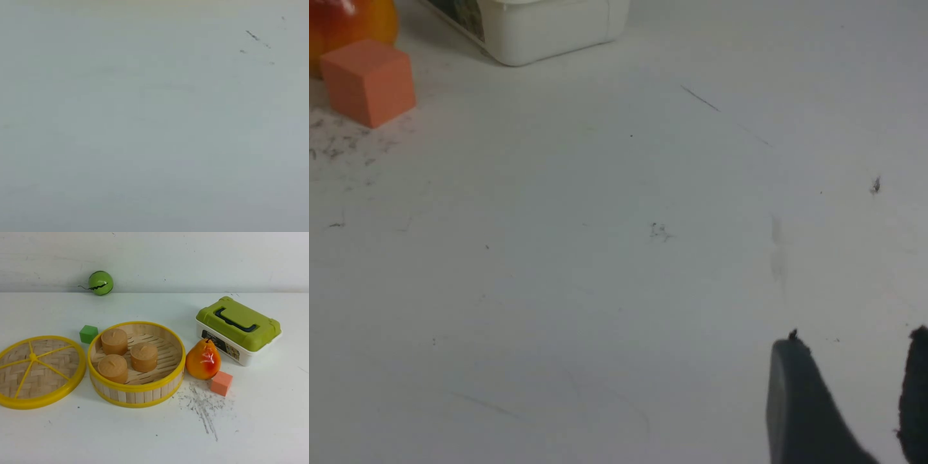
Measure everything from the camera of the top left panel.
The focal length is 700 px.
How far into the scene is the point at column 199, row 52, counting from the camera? 30.4 centimeters
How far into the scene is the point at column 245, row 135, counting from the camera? 27.8 centimeters
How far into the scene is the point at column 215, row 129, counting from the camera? 27.7 centimeters
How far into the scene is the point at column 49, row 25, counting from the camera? 30.0 centimeters
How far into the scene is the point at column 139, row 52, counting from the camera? 29.8 centimeters
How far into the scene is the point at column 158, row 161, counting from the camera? 26.1 centimeters
